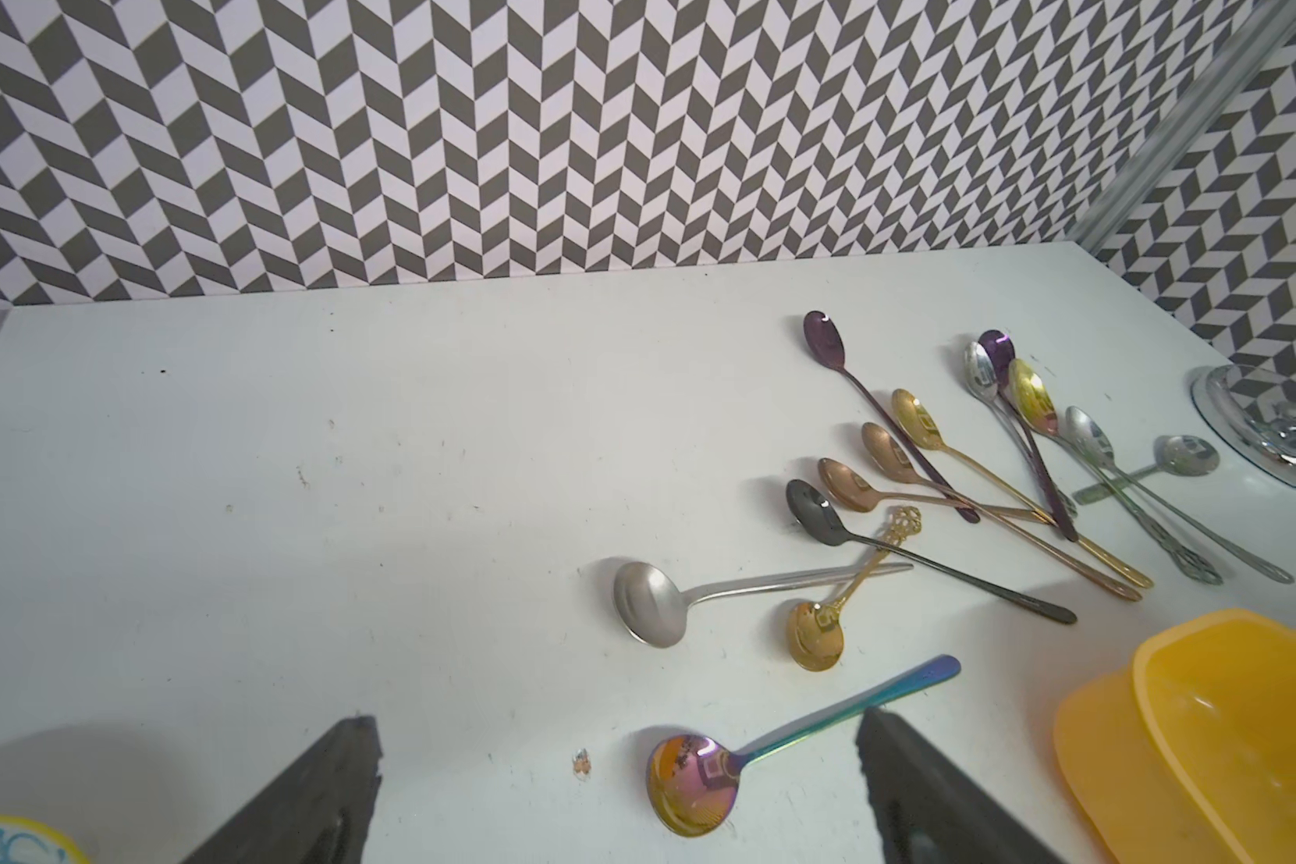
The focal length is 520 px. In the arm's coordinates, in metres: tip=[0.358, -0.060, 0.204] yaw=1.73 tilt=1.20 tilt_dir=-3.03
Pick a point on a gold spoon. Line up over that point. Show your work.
Gold spoon: pixel (914, 417)
Where the gripper would land: (534, 844)
Offset right in the image ≈ 0.288 m
Offset up in the image ≈ 0.263 m
Image right, in the arm's axes = (cos(yaw), sin(yaw)) = (cos(1.73), sin(1.73)) = (-0.159, 0.987)
Image up, in the arm's axes = (-sin(yaw), cos(yaw)) = (-0.987, -0.159)
Move = offset right * image right + offset up * image up = 0.288 * (-0.159, 0.987) + 0.263 * (-0.987, -0.159) = (-0.305, 0.242) m
New position = tip + move = (0.358, -0.060) + (-0.305, 0.242) = (0.053, 0.182) m
Length of the move = sqrt((-0.305)^2 + 0.242^2) = 0.389 m
Lined up before moving (within 0.02 m)? 0.389 >= 0.02, so no
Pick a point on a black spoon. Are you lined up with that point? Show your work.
Black spoon: pixel (809, 504)
Where the gripper would land: (534, 844)
Offset right in the image ≈ 0.170 m
Offset up in the image ≈ 0.170 m
Image right, in the arm's axes = (cos(yaw), sin(yaw)) = (cos(1.73), sin(1.73)) = (-0.159, 0.987)
Image up, in the arm's axes = (-sin(yaw), cos(yaw)) = (-0.987, -0.159)
Move = offset right * image right + offset up * image up = 0.170 * (-0.159, 0.987) + 0.170 * (-0.987, -0.159) = (-0.195, 0.141) m
New position = tip + move = (0.358, -0.060) + (-0.195, 0.141) = (0.163, 0.081) m
Length of the move = sqrt((-0.195)^2 + 0.141^2) = 0.241 m
Lined up (within 0.02 m)? 0.241 >= 0.02, so no
